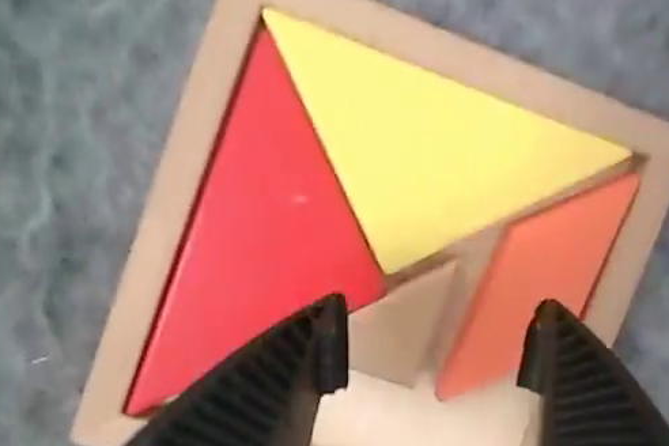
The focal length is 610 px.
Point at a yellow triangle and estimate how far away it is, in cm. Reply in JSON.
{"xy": [437, 159], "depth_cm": 14.9}
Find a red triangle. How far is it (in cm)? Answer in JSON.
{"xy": [273, 241], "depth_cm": 14.5}
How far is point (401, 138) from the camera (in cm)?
14.8
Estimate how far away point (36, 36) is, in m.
0.14
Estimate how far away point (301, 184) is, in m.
0.14
